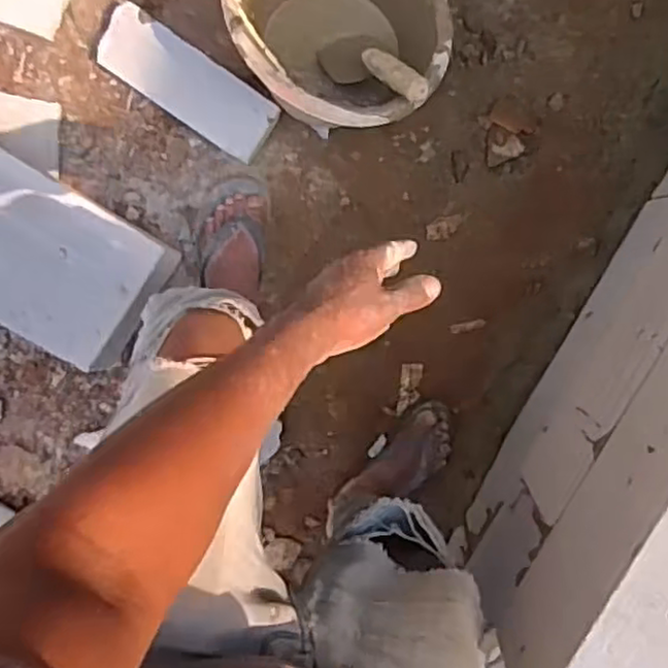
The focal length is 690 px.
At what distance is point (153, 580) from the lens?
32.2 centimetres

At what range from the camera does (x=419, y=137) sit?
3.837ft

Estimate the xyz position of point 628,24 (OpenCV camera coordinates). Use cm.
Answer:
(51.1, -53.7, 114.2)

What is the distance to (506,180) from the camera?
1168 millimetres

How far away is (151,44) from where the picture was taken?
44.42 inches

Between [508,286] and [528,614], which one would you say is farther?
[508,286]

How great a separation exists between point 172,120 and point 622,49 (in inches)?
30.03

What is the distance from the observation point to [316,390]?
3.829 feet

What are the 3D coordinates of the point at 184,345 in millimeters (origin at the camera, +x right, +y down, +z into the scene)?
(-118, 10, 590)

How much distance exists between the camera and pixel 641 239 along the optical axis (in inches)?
39.88

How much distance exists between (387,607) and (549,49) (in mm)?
964

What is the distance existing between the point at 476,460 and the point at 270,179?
58.1 centimetres

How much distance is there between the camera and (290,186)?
44.88 inches

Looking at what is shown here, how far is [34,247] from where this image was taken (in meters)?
1.04

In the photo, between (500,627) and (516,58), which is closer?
(500,627)

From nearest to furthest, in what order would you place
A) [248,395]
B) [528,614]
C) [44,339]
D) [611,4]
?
[248,395]
[528,614]
[44,339]
[611,4]

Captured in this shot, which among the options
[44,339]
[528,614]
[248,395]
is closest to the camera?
[248,395]

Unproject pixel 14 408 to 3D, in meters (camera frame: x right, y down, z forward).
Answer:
(-0.493, 0.118, 1.178)

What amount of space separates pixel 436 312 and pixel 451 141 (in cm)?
29.3

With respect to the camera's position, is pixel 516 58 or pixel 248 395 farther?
pixel 516 58

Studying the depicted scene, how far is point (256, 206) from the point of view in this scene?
3.483ft

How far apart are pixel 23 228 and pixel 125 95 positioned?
10.78 inches

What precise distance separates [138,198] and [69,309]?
229mm
